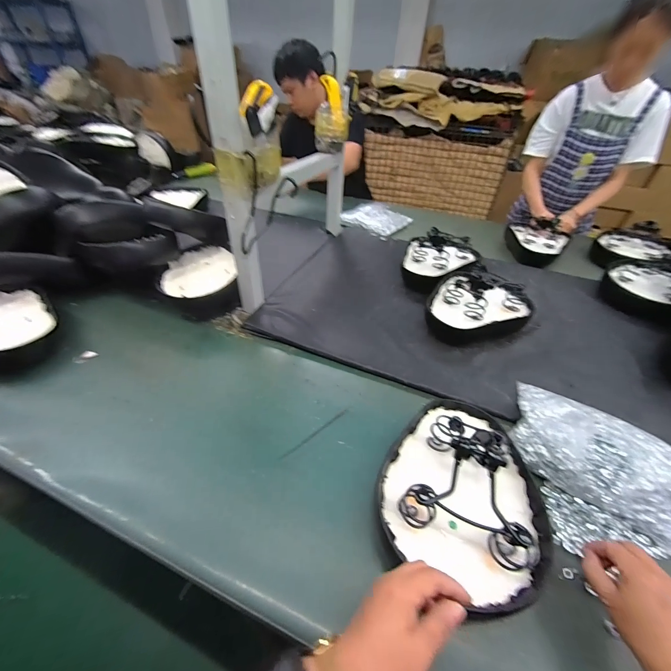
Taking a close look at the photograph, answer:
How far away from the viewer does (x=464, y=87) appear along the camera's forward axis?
1761 millimetres

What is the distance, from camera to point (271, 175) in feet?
2.06

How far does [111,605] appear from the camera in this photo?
1121mm

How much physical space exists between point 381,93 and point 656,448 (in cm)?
215.7

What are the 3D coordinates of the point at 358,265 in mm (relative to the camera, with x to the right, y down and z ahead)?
(76, -231, 998)

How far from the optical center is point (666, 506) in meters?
0.45

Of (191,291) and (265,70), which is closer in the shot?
(191,291)

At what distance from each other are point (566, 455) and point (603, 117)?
4.228 feet

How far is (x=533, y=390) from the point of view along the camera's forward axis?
60.4cm

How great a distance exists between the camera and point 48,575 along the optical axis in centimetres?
105.0

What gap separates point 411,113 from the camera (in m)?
1.87

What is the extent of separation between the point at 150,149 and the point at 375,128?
4.385 feet

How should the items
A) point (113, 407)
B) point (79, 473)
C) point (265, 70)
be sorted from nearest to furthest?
1. point (79, 473)
2. point (113, 407)
3. point (265, 70)

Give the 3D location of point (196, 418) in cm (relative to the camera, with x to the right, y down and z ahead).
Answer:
(-26.5, 15.8, 58.1)

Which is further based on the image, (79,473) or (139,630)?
(139,630)

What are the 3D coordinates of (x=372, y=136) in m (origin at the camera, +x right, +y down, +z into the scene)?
(0.245, -1.303, 1.995)

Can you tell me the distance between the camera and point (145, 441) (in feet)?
1.80

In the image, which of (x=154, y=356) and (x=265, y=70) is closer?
(x=154, y=356)

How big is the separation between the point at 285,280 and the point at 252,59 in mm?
1350

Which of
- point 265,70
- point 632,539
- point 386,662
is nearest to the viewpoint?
point 386,662

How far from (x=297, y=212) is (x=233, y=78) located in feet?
2.99

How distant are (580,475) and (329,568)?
1.295 feet

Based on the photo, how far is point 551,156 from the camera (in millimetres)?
1183
